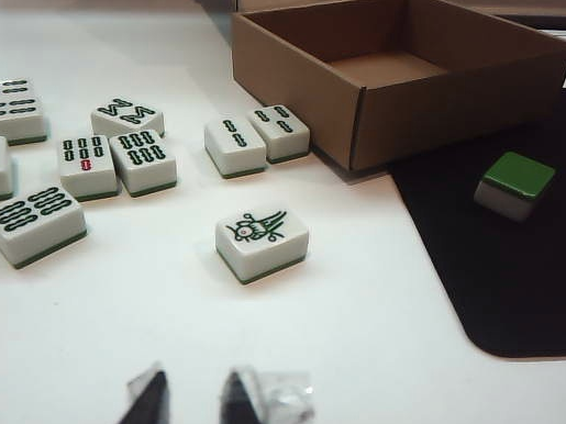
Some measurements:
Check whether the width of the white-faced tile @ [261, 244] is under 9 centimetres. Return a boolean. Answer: True
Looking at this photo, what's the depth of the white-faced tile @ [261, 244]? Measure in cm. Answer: 26.0 centimetres
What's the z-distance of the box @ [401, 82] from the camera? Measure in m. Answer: 0.306 metres
